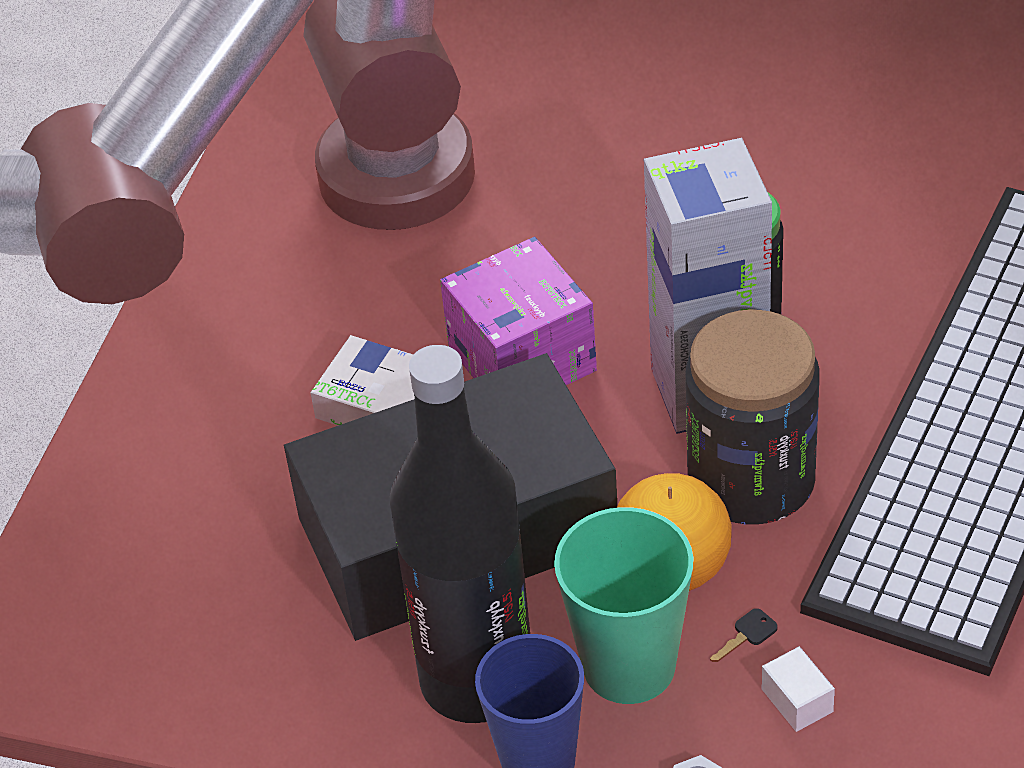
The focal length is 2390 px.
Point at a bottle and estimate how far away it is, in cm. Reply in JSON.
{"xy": [455, 541], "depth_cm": 140.8}
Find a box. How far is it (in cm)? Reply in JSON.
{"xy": [701, 252], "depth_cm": 157.4}
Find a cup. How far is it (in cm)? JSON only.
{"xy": [532, 692], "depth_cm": 150.8}
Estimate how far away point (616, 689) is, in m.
1.53
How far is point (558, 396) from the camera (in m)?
1.62
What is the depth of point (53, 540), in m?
1.67
